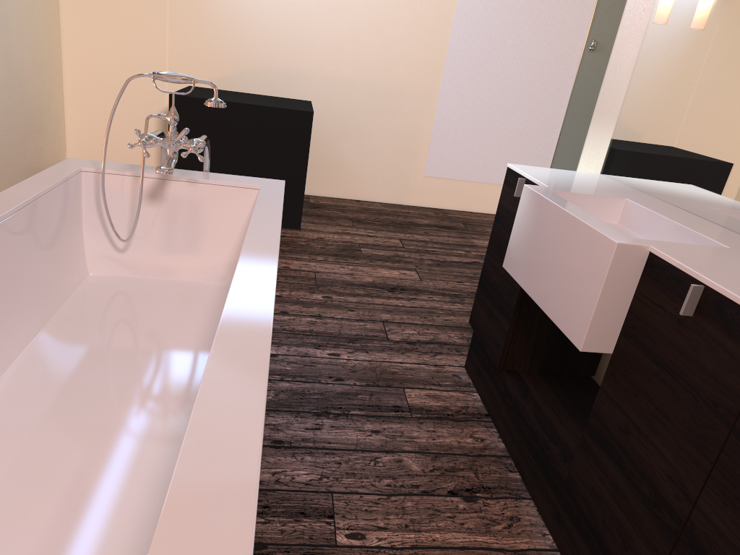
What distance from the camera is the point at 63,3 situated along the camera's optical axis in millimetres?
4597

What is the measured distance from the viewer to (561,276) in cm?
161

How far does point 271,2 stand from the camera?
4.74 meters

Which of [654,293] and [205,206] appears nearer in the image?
[654,293]

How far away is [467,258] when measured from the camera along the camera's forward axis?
13.7 feet

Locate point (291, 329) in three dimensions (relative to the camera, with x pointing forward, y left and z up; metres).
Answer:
(2.79, 0.34, -0.12)

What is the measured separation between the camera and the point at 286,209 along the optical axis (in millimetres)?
4232

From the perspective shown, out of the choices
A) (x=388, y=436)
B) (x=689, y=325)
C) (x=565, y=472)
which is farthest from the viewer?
(x=388, y=436)

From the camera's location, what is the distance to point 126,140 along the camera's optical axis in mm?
5005

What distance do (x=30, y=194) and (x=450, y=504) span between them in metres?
1.50

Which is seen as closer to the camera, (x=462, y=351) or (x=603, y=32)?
(x=462, y=351)

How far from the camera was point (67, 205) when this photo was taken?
2135 mm

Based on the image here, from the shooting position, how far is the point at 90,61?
4.76 metres

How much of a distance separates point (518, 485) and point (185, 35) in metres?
4.20

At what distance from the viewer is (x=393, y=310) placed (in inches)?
124

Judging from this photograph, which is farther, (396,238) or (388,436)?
(396,238)

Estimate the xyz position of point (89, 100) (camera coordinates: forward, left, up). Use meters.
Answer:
(4.86, 2.13, 1.54)

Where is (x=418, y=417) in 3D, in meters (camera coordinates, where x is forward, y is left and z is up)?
(2.26, -0.17, -0.40)

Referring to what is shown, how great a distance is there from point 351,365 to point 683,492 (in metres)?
1.51

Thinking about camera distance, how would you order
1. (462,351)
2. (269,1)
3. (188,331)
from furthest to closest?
(269,1), (462,351), (188,331)

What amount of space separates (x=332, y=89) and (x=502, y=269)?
10.7 feet

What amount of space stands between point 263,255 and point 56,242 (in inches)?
33.7

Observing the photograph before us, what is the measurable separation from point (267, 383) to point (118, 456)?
568mm
